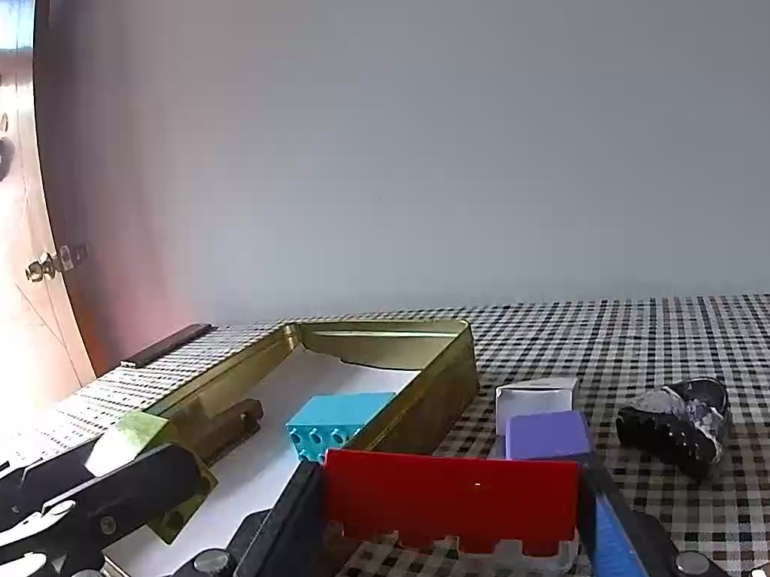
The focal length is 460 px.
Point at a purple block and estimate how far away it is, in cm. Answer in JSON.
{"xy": [554, 433], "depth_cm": 20.4}
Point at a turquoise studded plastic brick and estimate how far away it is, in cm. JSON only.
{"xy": [328, 420], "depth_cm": 26.9}
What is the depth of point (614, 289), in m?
0.502
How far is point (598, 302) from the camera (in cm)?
49.8
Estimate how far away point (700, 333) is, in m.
0.373
